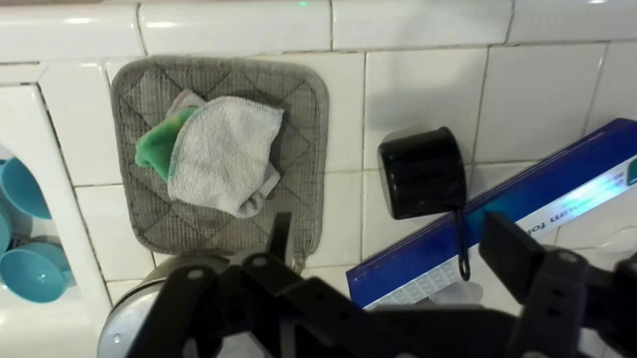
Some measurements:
The surface at (x=162, y=197) from the surface at (x=199, y=217), distance in centimetres? Format: JSON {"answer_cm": 4.0}
How far away does the surface at (x=162, y=197) sit from the point where this was shot in centimetres? Format: JSON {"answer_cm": 35.8}
Check which of the surface at (x=341, y=245) and the surface at (x=498, y=76) is farther from the camera. Format: JSON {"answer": "surface at (x=341, y=245)"}
i need the depth for the surface at (x=199, y=217)
Report lengths in centimetres. Format: JSON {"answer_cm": 36.6}
How far does the surface at (x=341, y=245) sit from the surface at (x=202, y=67) in centimetres? Format: JSON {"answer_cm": 22.9}
How far does the camera sit from the surface at (x=271, y=115) in centimetres? Format: JSON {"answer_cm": 32.9}
In this picture, how far from the camera is the surface at (x=174, y=146) in centimetres? Format: JSON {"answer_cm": 31.6}
Report the depth value at the surface at (x=202, y=67). Report lengths in centimetres. Format: JSON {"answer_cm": 31.7}
